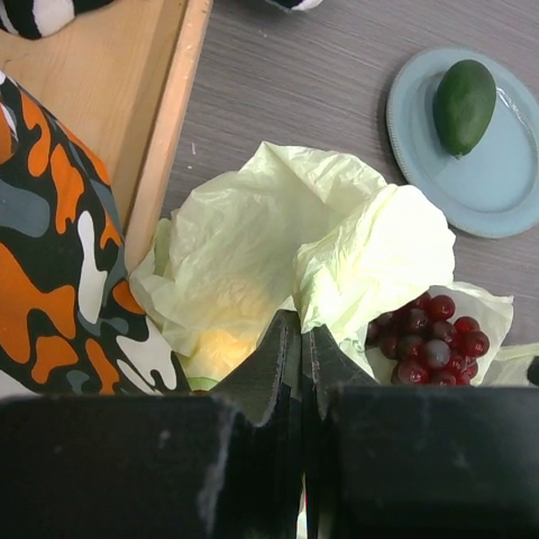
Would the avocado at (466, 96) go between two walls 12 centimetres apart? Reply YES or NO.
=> YES
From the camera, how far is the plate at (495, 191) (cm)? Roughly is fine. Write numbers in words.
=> Forty-seven centimetres
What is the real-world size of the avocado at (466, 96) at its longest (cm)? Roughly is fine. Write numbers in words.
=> Nine centimetres
